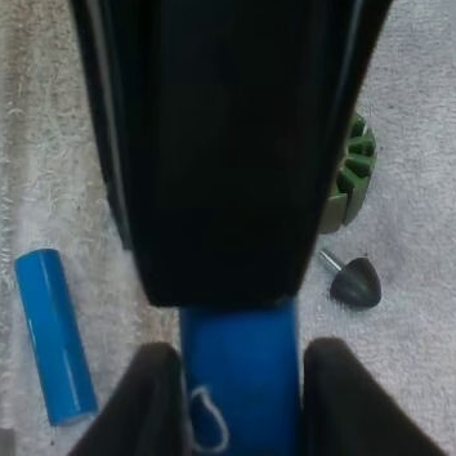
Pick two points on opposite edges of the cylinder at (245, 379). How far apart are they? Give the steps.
Physical span ~ 1.4 cm
Edges: (185, 382), (298, 377)
Span in pixels = sqrt((298 - 185)**2 + (382 - 377)**2) = 113 px
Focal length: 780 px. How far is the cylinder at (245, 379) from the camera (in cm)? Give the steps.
Distance = focal length * physical span / span in pixels = 780 * 1.4 / 113 = 9.7 cm
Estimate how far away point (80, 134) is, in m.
0.341
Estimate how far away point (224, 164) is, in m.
0.087
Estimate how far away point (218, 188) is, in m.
0.088
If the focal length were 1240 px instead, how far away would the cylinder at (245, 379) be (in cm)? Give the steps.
Distance = focal length * physical span / span in pixels = 1240 * 1.4 / 113 = 15.4 cm
